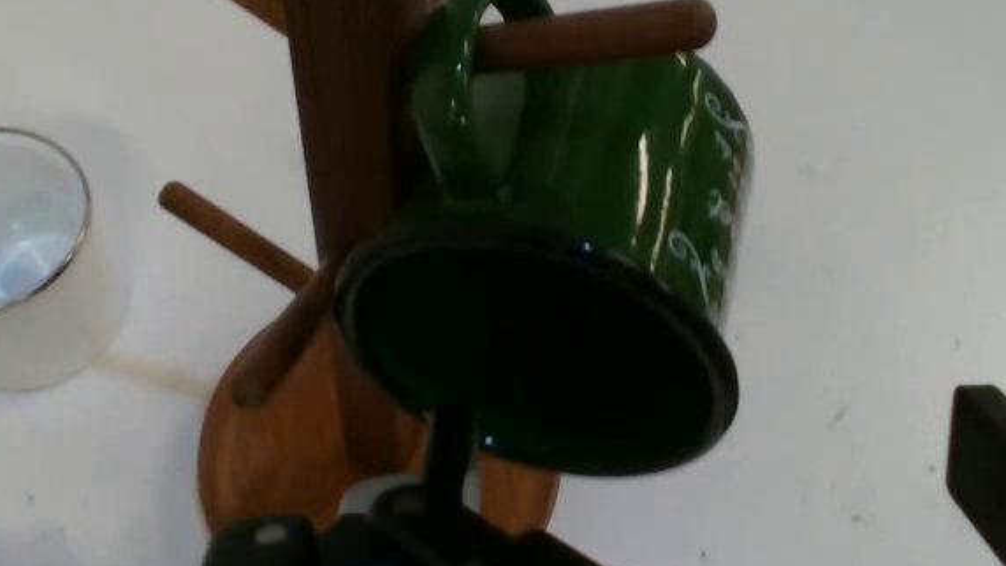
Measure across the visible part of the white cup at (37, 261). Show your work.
Real size ≈ 10.8 cm
Edges: (37, 136), (37, 387)
Size in pixels = 387 - 136 = 251 px
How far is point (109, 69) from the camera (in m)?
0.56
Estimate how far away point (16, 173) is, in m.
0.45
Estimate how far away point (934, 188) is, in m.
0.56
